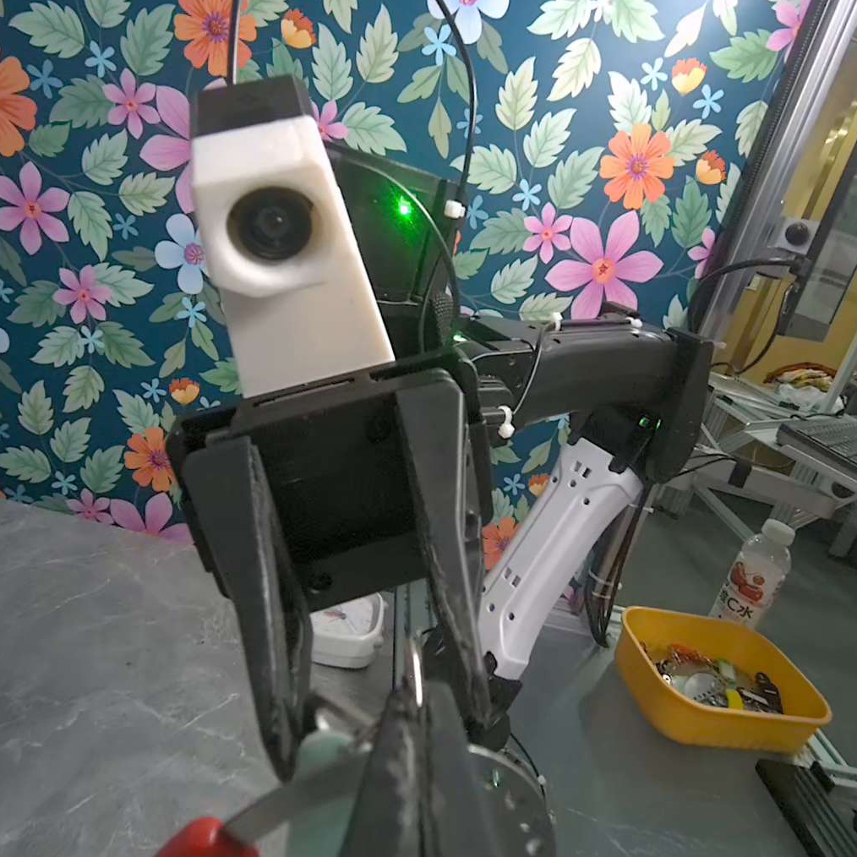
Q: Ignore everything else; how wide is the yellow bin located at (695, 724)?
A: 25.7 centimetres
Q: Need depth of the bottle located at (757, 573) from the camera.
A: 83.8 centimetres
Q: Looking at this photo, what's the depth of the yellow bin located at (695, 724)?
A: 64.2 centimetres
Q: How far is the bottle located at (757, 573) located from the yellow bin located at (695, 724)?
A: 28.8 centimetres
